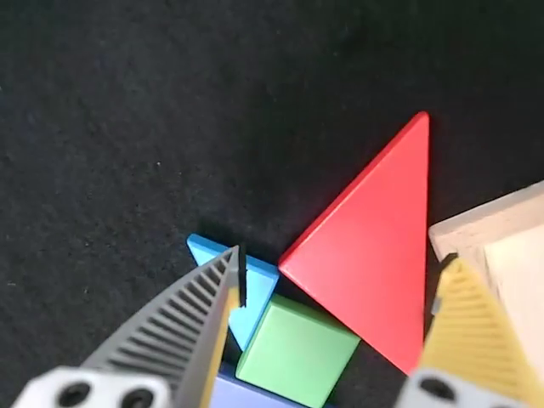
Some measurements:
Measured point to point, the green square at 297,353 and the red triangle at 375,246 are 4.9 centimeters apart.
In camera coordinates, the red triangle at 375,246 has a depth of 12.7 centimeters.
From the lens, the green square at 297,353 is about 14.0 centimeters away.
